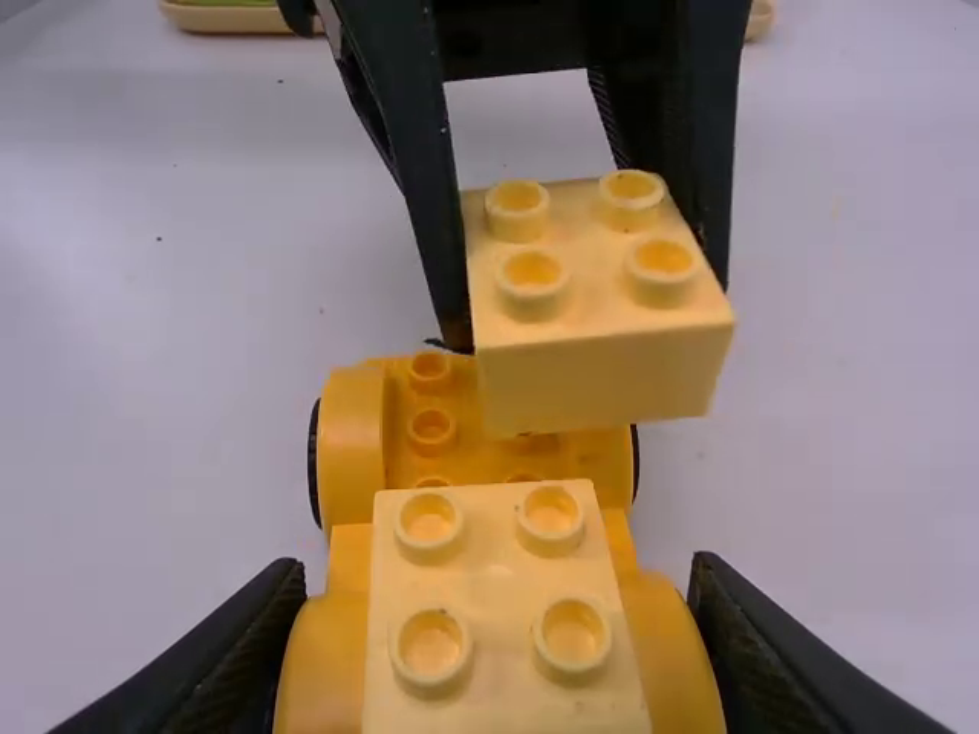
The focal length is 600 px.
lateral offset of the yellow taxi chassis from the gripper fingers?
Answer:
Left 2.4 cm
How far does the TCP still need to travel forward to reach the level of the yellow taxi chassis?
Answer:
1.5 cm
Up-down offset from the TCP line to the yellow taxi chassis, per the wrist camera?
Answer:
Up 1.8 cm
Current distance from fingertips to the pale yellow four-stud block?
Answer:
2.5 cm
